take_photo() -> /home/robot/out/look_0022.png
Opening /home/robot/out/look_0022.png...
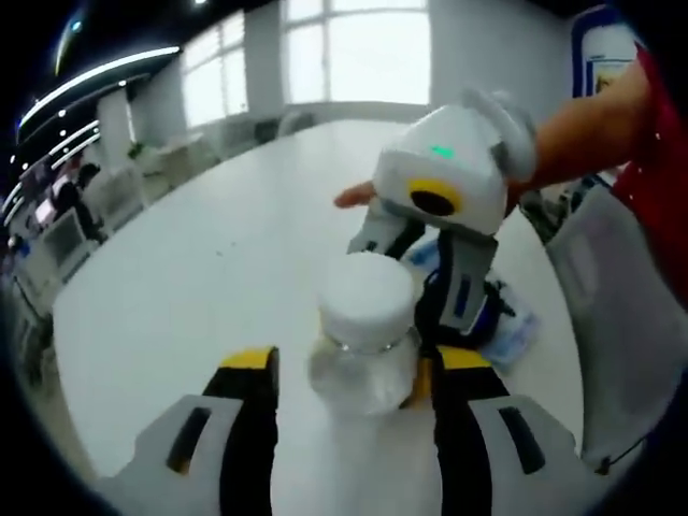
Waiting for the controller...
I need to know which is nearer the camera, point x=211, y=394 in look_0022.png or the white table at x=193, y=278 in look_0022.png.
point x=211, y=394 in look_0022.png
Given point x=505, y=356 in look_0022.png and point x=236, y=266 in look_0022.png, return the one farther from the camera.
point x=236, y=266 in look_0022.png
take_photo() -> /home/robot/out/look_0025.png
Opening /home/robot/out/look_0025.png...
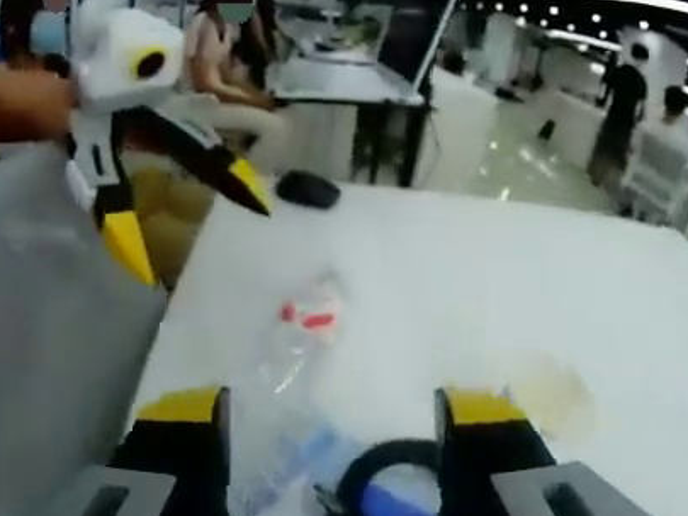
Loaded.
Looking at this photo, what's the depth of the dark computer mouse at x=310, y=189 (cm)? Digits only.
51.1
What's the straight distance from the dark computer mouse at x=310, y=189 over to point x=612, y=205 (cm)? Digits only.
339.7
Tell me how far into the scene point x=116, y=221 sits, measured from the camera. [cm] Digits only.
18.0
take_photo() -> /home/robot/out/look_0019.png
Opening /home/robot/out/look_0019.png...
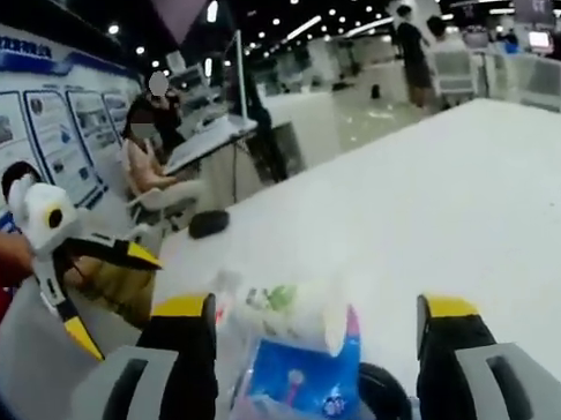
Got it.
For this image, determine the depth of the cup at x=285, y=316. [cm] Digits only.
16.4
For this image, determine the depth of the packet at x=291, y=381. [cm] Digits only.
16.3
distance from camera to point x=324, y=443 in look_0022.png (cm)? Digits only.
15.0
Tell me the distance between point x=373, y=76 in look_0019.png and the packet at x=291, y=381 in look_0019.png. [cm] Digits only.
517.2
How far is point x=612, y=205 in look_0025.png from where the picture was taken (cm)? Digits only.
269.5
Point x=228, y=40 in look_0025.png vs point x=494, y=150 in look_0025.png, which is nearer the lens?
point x=228, y=40 in look_0025.png
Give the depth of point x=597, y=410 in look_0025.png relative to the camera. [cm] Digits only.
27.8
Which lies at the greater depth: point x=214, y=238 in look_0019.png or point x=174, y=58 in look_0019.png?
point x=174, y=58 in look_0019.png
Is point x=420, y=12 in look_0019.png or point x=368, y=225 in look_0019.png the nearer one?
point x=368, y=225 in look_0019.png
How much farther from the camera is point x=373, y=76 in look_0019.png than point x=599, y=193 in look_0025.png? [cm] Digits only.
116.1
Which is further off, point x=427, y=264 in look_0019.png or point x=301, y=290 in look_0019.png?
point x=427, y=264 in look_0019.png
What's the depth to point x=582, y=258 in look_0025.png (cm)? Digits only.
50.7
